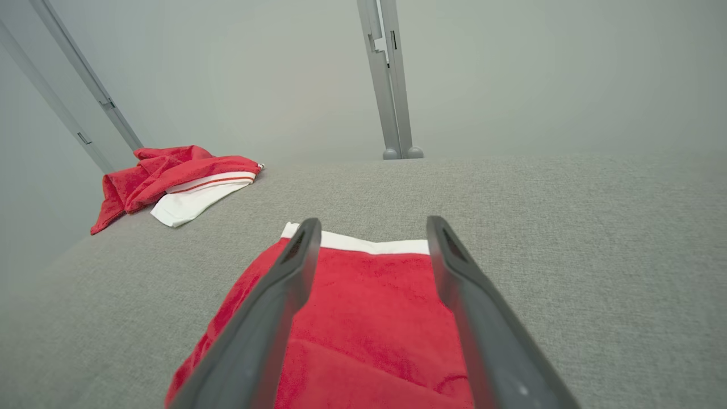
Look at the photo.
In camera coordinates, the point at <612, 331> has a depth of 16.2 cm.
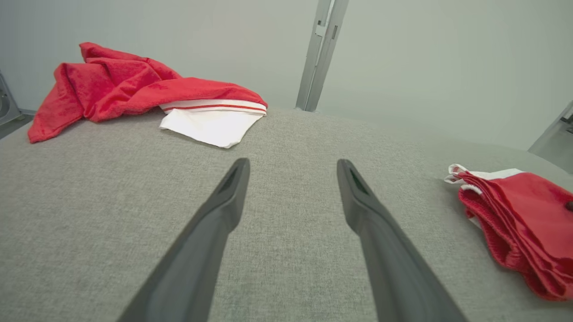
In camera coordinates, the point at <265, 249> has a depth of 17.8 cm.
